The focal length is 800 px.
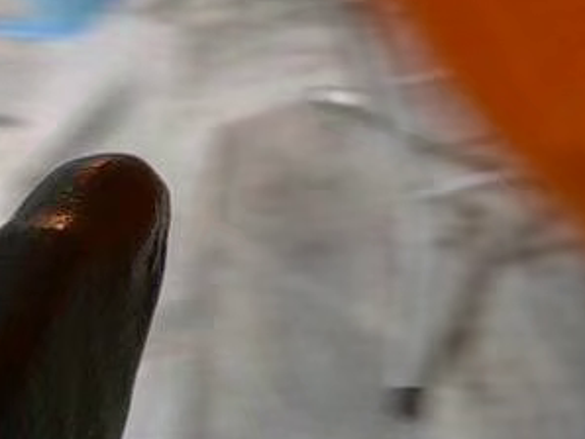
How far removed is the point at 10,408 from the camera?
0.064m

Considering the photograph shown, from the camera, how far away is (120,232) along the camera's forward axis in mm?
85

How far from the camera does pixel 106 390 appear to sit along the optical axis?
0.082 metres

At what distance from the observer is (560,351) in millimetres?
914

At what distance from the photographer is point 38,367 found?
2.65 inches

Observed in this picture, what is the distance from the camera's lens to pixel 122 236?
0.085 meters

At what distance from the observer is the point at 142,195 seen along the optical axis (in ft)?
0.302

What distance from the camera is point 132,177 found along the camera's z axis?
92 mm
